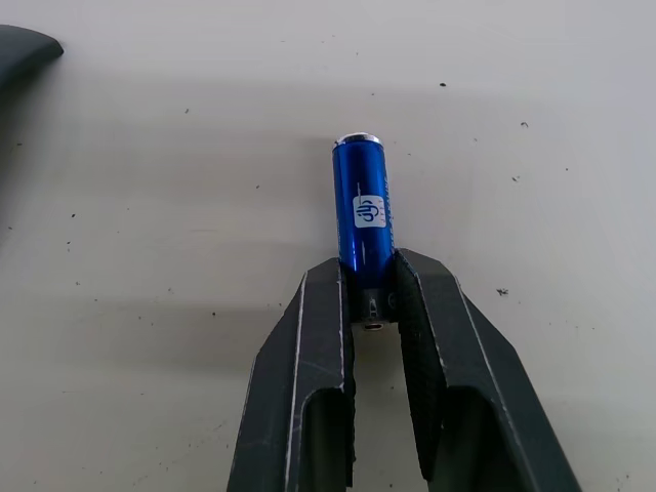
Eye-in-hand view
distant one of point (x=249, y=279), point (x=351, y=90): point (x=351, y=90)
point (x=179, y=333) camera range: 3.8 inches
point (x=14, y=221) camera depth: 4.3 inches
